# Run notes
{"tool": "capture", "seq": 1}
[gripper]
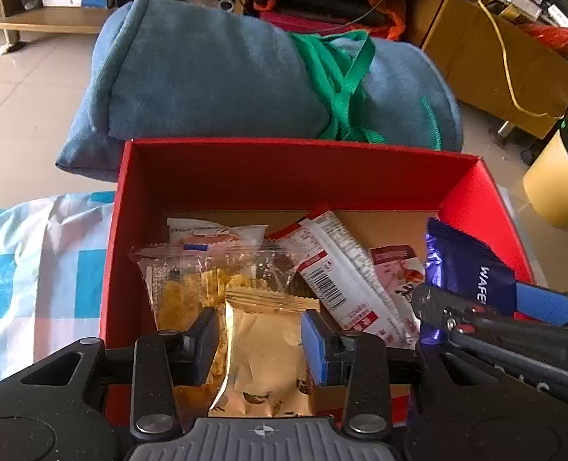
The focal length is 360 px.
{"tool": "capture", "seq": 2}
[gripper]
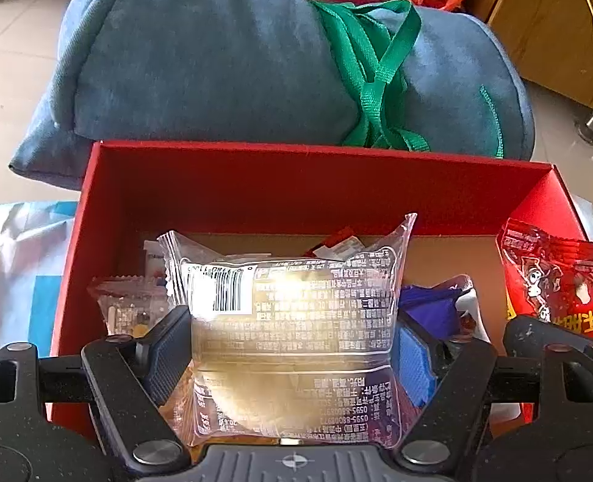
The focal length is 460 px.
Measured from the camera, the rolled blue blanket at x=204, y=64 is 251mm away.
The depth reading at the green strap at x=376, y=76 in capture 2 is 298mm.
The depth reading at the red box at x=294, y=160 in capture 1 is 256mm.
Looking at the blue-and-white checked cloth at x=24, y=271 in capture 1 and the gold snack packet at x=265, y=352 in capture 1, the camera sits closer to the gold snack packet.
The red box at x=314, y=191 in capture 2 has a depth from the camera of 265mm.
